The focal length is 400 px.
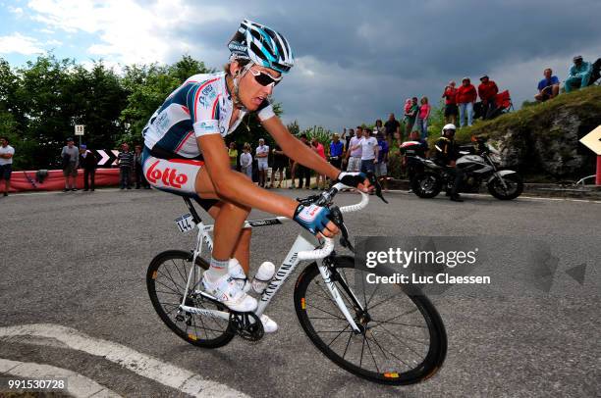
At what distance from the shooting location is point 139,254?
5367mm

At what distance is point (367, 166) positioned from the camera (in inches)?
517

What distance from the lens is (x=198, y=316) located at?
2863 millimetres

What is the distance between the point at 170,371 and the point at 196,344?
384 millimetres

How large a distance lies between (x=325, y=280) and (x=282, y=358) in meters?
0.70

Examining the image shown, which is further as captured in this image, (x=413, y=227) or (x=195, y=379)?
(x=413, y=227)

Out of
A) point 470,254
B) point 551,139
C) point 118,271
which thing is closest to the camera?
point 118,271

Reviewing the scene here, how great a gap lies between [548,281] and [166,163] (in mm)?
3719

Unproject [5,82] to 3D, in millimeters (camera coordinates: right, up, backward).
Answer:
(-37541, 14804, -51469)

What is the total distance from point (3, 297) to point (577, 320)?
4.98 metres

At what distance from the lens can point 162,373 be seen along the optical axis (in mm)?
2447

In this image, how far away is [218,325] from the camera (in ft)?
9.09

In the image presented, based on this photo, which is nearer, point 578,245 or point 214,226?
point 214,226

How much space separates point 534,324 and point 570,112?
12.5 metres

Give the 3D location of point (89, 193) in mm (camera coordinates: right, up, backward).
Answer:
(-7395, 190, -14203)

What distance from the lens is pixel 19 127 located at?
49.3 m

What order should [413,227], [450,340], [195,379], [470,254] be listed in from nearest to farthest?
[195,379] → [450,340] → [470,254] → [413,227]

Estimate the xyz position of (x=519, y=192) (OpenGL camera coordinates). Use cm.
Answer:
(543, 16, -1006)

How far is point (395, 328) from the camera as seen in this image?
2418 millimetres

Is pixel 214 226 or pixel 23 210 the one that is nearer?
pixel 214 226

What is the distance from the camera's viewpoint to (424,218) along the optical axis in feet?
25.5

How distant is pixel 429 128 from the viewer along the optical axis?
23406 millimetres

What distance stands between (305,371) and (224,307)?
65cm
